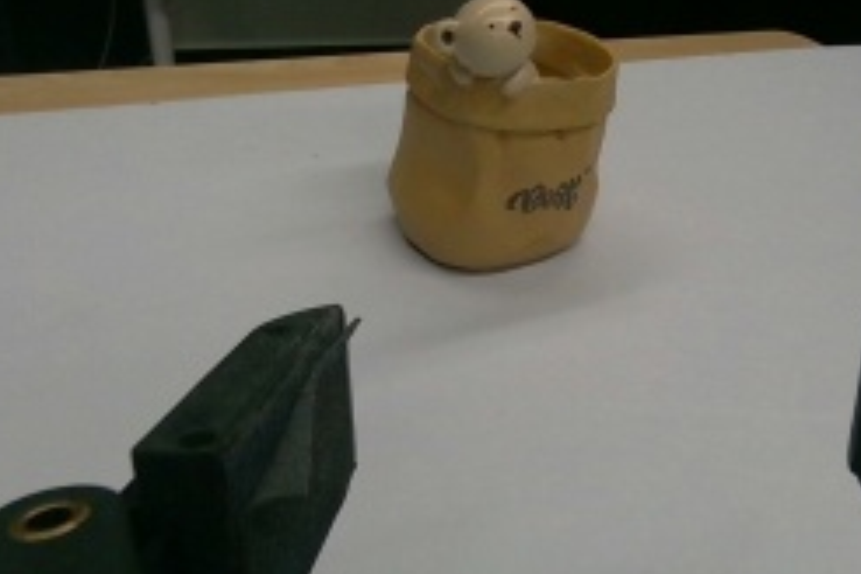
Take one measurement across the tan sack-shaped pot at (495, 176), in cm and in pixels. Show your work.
Actual span ≈ 7.5 cm
Edge pixels: (404, 128), (598, 160)
Apparent span = √((598 - 404)² + (160 - 128)²) = 197 px
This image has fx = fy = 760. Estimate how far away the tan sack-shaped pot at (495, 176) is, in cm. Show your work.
Depth = focal length · actual span / apparent span = 760 · 7.5 / 197 = 28.9 cm
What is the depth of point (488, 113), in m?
0.26
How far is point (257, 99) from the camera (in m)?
0.40
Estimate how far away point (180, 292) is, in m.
0.27
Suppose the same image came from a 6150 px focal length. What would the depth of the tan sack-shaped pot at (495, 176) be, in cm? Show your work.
Depth = focal length · actual span / apparent span = 6150 · 7.5 / 197 = 234.1 cm
